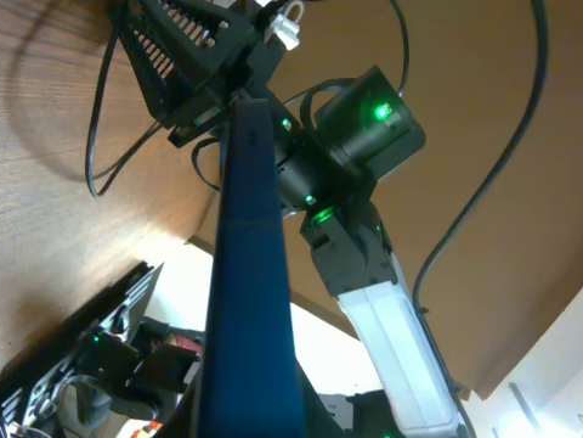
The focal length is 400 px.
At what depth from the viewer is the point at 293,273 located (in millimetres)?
958

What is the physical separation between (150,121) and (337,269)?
0.815ft

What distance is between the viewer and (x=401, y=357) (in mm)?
366

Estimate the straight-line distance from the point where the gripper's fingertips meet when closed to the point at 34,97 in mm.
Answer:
232

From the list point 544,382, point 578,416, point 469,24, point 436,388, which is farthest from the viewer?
point 544,382

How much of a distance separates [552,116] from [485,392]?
0.609 m

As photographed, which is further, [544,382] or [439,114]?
[544,382]

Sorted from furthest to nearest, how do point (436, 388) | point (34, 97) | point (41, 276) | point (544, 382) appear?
point (544, 382), point (436, 388), point (41, 276), point (34, 97)

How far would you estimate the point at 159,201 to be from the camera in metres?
0.565

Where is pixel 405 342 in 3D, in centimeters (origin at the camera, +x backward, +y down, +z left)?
(-36.1, 11.0, -10.0)

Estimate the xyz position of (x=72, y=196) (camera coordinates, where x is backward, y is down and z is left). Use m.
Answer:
(-0.328, -0.020, 0.192)

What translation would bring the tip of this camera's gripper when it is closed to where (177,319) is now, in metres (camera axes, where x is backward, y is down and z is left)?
(-2.795, 0.718, 0.844)

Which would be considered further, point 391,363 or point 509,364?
point 509,364

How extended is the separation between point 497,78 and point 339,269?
652 millimetres

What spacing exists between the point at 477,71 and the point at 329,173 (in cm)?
61.1

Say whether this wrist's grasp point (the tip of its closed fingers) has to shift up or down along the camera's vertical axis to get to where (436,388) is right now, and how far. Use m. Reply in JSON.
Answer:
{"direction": "down", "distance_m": 0.121}

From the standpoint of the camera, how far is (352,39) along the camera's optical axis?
0.812 m

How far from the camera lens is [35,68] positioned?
0.222 meters

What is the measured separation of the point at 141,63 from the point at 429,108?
0.673m

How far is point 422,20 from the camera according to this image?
78.6 cm

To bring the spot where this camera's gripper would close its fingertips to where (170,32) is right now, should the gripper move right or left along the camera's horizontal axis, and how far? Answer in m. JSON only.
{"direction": "left", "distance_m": 0.064}

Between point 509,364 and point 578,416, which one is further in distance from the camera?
point 578,416

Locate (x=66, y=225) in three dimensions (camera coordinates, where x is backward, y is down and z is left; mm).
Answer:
(-342, 6, 206)

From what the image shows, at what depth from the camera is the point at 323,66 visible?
2.738 ft

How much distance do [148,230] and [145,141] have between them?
19.9 centimetres

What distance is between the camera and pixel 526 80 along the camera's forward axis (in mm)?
779

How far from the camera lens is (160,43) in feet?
0.810
